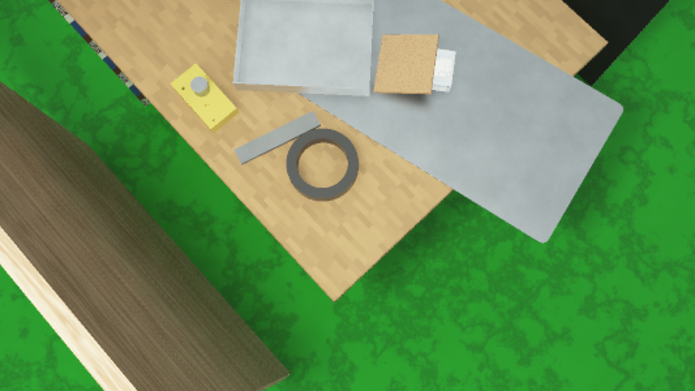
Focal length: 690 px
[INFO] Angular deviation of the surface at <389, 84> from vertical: 71°
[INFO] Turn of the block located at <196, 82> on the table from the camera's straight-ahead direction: 37°
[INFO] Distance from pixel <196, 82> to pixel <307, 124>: 17.6 cm
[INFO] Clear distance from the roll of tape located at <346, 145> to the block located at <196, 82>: 10.3 cm
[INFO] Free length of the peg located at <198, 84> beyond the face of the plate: 2.0 cm
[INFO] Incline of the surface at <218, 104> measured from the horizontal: 0°
